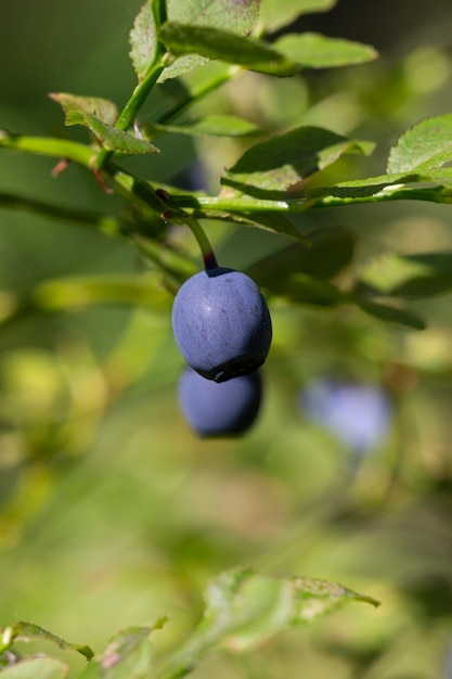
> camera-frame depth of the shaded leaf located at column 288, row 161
Somewhere near 11.1 cm.
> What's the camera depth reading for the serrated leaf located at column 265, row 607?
Maybe 10.9 cm.
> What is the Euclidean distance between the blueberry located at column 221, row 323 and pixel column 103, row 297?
Just about 5.7 cm.
